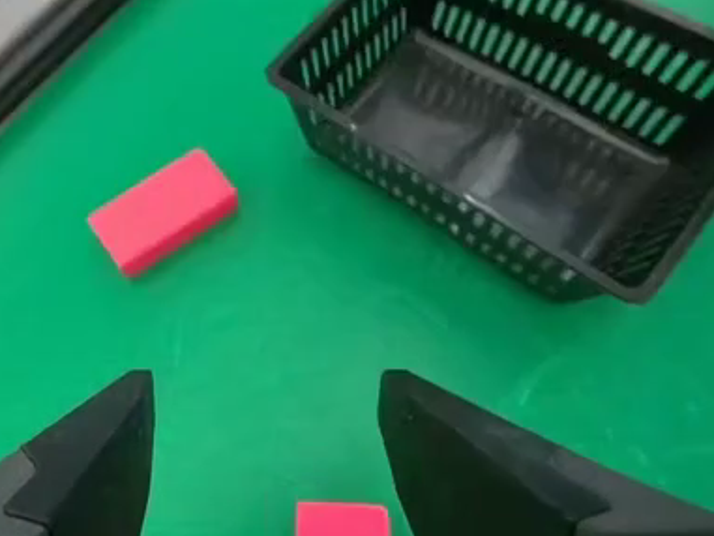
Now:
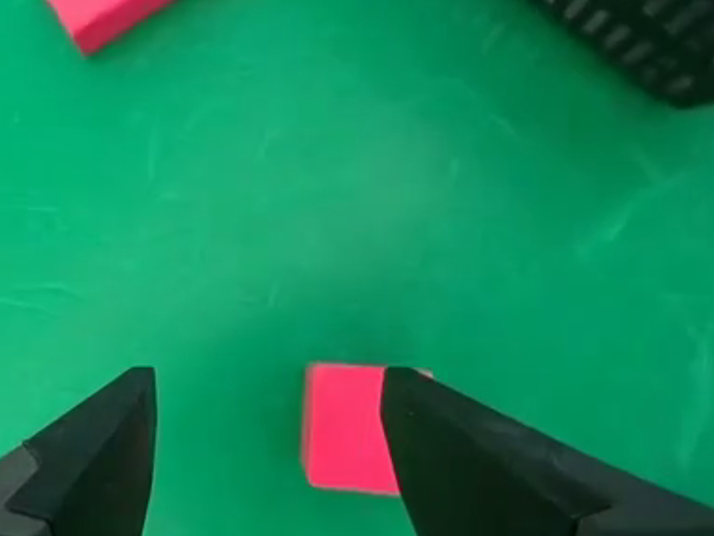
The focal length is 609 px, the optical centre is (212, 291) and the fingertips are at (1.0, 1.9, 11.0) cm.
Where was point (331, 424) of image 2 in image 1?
out of view
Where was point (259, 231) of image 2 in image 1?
[257, 402]
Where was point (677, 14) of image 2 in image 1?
[527, 248]
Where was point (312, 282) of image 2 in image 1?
[298, 440]
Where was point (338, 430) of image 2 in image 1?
out of view
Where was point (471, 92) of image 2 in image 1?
[410, 295]
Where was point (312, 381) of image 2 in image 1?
[301, 516]
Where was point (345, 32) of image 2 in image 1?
[317, 256]
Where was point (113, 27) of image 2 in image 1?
[149, 258]
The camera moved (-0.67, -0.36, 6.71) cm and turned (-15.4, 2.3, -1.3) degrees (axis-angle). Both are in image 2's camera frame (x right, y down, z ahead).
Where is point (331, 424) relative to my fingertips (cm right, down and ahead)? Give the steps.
Match in image 1: out of view, so can't triangulate
Depth: about 17.6 cm
Right of the camera = (x - centre x) * depth / focal length = (331 - 212) * 17.6 / 609 = 3.4 cm
Down from the camera = (y - centre y) * depth / focal length = (424 - 291) * 17.6 / 609 = 3.8 cm
Offset = (right, down, depth) - fingertips = (3.4, 3.8, 17.6) - (1.0, 1.9, 11.0) = (2.4, 1.9, 6.6) cm
Between the fingers? no
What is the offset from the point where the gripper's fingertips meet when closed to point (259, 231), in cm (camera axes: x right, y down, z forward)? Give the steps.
Match in image 1: (257, 402)
Lens distortion: small
Corrected for the turn = (257, 402) rotated by (15.4, -2.3, 1.3) degrees = (231, 238)
Parallax in x = 231 - 259 = -28 px
Pixels from centre = 231 - 212 = 19 px
Depth = (focal length * move right - pixels from centre * move ahead) / parallax = (609 * (-0.67) - 19 * 6.71) / (-28) = (-408.03 - 127.49) / (-28) = -535.52 / (-28) = 19.1 cm
Right of the camera = (x - centre x) * depth / focal length = (259 - 212) * 19.1 / 609 = 1.5 cm
Down from the camera = (y - centre y) * depth / focal length = (231 - 291) * 19.1 / 609 = -1.9 cm
Offset = (right, down, depth) - fingertips = (1.5, -1.9, 19.1) - (1.0, 1.9, 11.0) = (0.5, -3.8, 8.1) cm
Between the fingers? no
